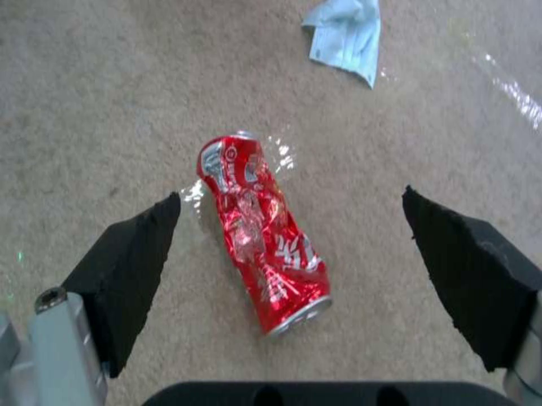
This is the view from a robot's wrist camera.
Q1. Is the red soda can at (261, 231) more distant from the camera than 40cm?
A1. no

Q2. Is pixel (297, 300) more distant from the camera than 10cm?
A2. yes

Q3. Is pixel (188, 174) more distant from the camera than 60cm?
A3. no

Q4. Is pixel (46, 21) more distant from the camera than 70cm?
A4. no

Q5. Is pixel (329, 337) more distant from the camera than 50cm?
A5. no

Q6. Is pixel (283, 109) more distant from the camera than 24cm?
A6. yes

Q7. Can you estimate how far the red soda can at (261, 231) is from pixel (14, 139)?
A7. around 22.8cm

